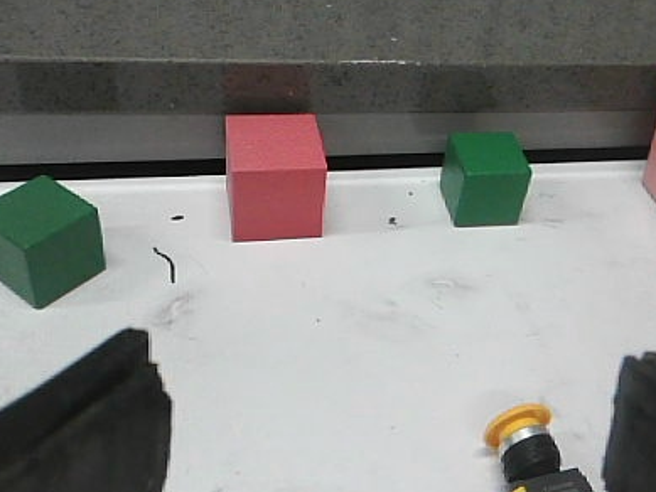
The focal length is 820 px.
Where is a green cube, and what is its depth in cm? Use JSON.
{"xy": [39, 231], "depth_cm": 46.1}
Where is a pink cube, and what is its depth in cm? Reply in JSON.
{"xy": [275, 155], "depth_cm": 52.3}
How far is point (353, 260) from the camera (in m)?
0.547
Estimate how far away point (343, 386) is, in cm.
46.8
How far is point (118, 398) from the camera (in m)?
0.094
